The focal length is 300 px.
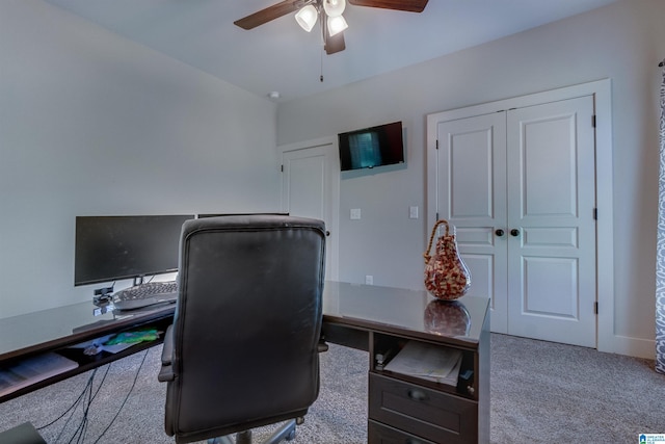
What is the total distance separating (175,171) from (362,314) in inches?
103

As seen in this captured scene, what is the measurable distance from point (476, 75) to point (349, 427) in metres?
3.03

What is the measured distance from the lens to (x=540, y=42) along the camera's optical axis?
2.56 metres

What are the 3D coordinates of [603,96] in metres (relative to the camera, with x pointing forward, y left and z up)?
(2.32, -2.08, 0.97)

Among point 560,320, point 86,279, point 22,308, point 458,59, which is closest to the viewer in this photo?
point 86,279

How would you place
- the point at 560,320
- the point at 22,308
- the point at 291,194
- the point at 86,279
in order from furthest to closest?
the point at 291,194 > the point at 560,320 > the point at 22,308 > the point at 86,279

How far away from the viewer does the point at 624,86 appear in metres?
2.27

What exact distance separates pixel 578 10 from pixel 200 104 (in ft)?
11.4

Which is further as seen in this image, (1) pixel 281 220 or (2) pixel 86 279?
(2) pixel 86 279

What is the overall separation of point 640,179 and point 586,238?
537mm

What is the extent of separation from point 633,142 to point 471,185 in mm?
1129

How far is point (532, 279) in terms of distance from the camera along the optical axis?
2.57 m

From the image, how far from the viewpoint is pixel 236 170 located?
360cm

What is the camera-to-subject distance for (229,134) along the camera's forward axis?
11.5 ft

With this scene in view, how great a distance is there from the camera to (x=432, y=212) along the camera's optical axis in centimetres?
302

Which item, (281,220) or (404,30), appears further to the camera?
(404,30)

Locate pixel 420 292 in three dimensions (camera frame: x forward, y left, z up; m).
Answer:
(1.48, -0.43, -0.35)

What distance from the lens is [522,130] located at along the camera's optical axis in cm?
262

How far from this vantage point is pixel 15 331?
1.03 metres

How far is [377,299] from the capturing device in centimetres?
134

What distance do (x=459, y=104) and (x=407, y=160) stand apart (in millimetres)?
709

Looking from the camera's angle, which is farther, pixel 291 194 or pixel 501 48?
pixel 291 194

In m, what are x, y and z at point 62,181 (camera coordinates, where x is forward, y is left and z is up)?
(2.24, 2.01, 0.30)
